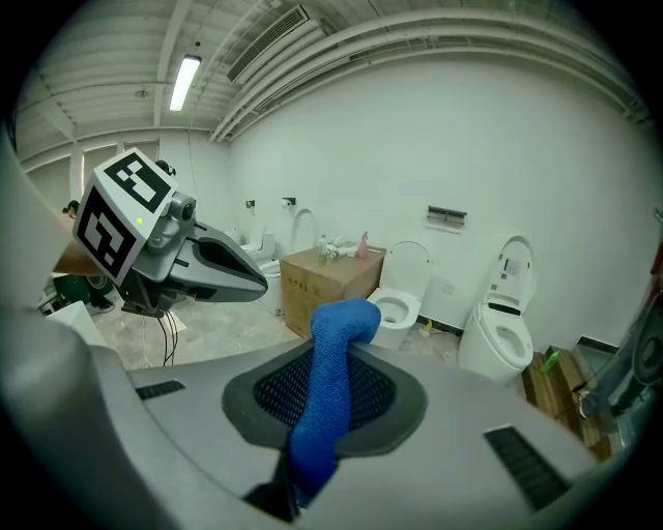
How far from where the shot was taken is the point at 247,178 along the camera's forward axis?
2691 mm

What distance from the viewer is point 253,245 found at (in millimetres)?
2415

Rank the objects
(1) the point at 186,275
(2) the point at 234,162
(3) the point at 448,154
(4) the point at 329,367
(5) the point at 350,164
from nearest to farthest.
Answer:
(4) the point at 329,367, (1) the point at 186,275, (3) the point at 448,154, (5) the point at 350,164, (2) the point at 234,162

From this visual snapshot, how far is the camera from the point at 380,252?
1.406 m

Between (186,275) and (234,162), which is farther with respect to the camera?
(234,162)

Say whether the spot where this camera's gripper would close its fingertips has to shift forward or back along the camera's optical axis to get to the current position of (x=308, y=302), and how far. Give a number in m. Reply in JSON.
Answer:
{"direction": "forward", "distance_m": 0.920}

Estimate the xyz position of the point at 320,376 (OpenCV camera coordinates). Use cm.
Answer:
(-0.5, 7.0, 8.5)

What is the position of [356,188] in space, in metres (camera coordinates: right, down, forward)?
(0.279, -0.759, 1.491)

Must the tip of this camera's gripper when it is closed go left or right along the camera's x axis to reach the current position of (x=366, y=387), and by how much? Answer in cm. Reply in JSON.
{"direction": "right", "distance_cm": 2.7}

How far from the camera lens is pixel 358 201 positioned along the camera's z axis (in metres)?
1.513

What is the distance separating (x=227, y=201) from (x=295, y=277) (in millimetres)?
3535

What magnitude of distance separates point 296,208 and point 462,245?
194.2 centimetres

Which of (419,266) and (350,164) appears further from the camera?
(350,164)

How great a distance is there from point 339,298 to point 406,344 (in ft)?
2.910

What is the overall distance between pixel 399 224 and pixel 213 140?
4282mm

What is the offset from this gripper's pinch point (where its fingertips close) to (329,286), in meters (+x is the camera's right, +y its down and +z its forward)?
(0.010, 0.077, 0.778)

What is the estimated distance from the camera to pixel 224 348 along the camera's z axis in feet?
3.568

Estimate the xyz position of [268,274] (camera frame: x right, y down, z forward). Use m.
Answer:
(-0.594, 0.112, 1.478)

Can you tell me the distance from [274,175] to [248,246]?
3.969 ft

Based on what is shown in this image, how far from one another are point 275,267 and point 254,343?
775mm

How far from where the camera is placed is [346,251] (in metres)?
1.308

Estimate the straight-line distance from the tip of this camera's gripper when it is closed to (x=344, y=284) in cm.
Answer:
72.6

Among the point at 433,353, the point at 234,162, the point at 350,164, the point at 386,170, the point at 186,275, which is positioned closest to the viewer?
the point at 186,275

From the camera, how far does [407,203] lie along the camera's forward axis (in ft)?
4.078

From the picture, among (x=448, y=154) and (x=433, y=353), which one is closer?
(x=448, y=154)

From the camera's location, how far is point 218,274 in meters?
0.135

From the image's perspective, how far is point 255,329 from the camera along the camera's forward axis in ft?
4.342
